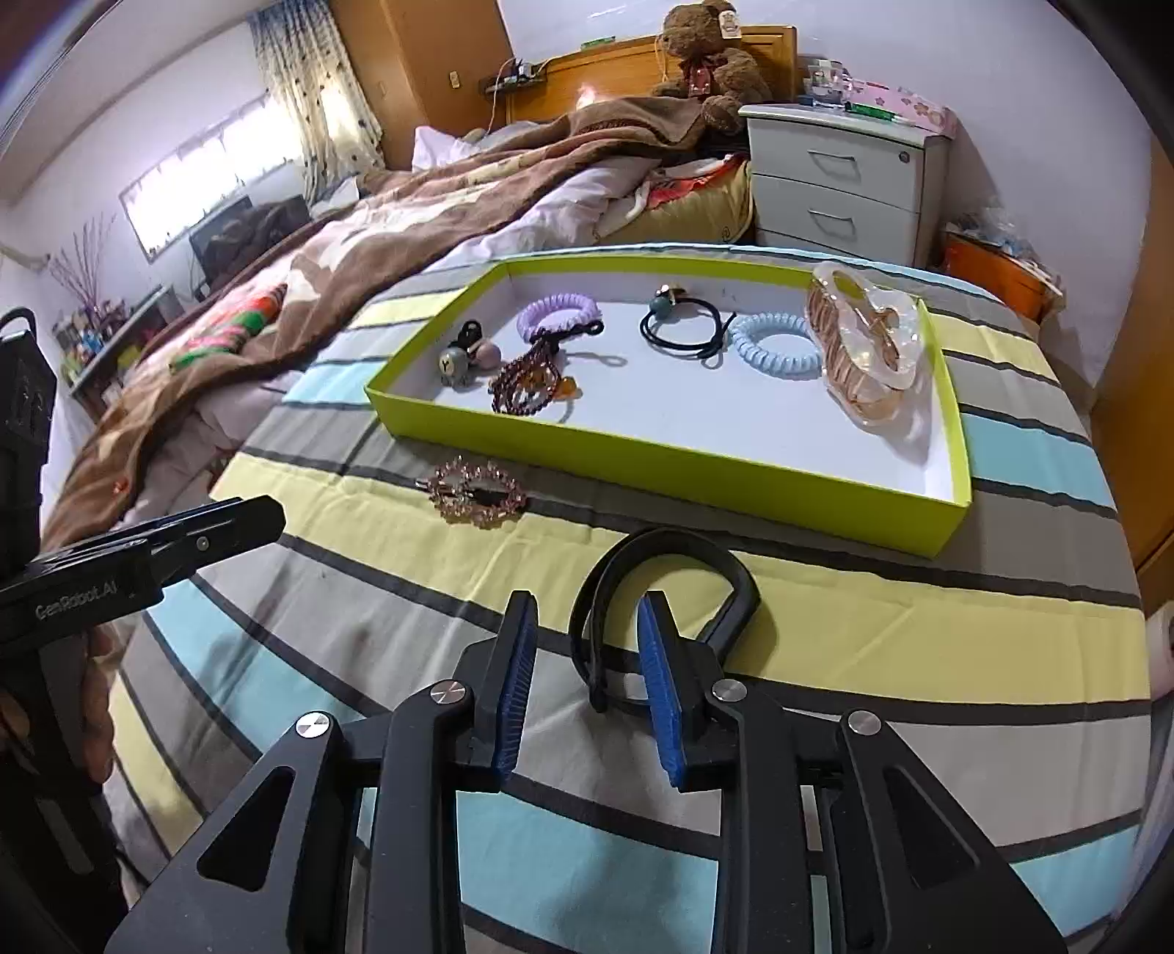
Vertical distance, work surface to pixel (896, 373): 31 mm.
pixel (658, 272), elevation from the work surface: 21 mm.
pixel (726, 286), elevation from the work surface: 15 mm.
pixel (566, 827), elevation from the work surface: 0 mm.
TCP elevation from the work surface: 21 mm.
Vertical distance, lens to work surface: 143 mm.
